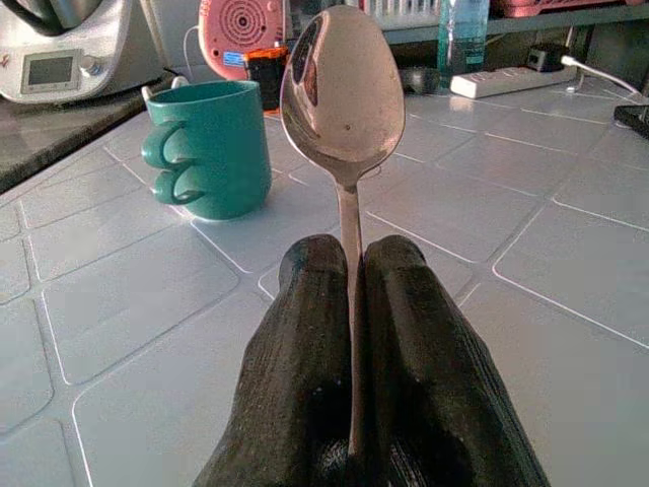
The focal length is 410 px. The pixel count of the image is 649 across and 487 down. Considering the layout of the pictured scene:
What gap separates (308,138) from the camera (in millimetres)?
129

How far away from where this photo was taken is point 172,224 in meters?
0.311

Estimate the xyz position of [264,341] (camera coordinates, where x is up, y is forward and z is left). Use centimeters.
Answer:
(-1.7, 6.6, 1.0)

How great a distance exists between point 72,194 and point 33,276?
0.156 metres

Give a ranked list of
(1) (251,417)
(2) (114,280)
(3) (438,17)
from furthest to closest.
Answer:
1. (3) (438,17)
2. (2) (114,280)
3. (1) (251,417)

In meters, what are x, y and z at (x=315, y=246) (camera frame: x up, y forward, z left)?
(-0.002, 0.091, 0.002)

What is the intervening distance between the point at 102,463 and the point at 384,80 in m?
0.166

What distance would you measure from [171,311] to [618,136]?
0.438 metres

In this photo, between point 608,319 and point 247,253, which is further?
point 247,253

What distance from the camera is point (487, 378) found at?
0.198 ft

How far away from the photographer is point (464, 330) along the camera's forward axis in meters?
0.067

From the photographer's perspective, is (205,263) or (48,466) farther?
(205,263)

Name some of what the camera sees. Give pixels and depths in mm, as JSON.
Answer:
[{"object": "mug", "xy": [209, 147], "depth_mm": 274}, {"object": "spoon", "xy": [343, 101], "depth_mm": 126}]

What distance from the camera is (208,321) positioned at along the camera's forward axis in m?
0.212

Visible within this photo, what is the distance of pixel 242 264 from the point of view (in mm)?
256

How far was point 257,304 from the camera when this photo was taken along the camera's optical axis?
22.1cm

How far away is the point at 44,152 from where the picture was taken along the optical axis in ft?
1.774
